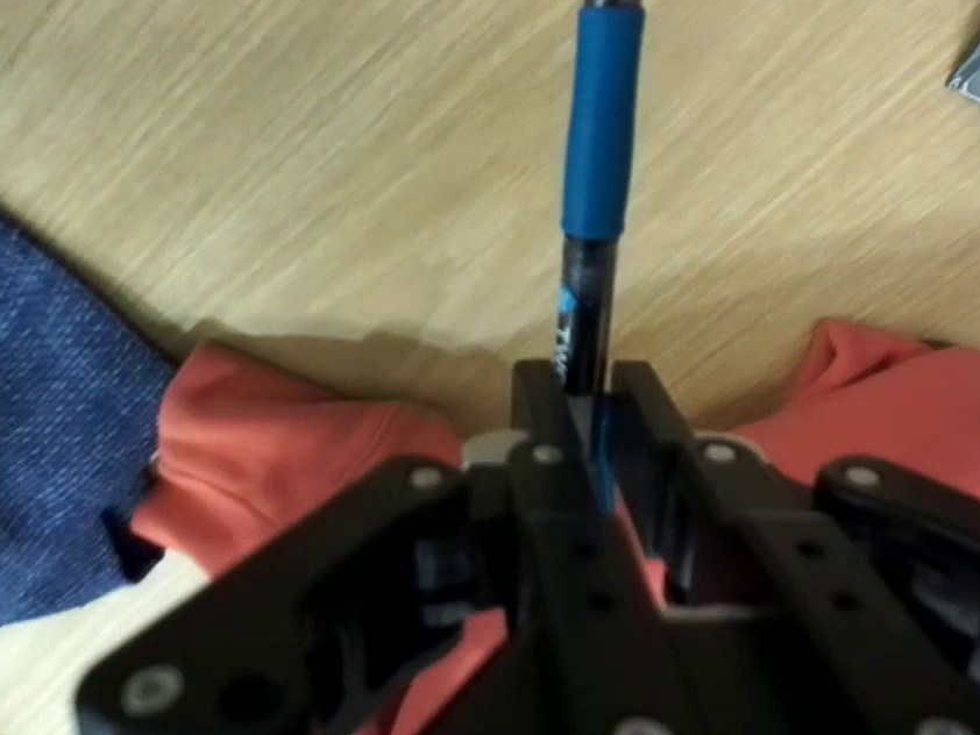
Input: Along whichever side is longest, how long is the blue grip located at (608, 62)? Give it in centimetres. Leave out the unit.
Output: 4
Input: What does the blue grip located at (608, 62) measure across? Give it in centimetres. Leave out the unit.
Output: 1
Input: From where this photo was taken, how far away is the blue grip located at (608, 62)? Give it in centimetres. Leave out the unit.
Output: 14
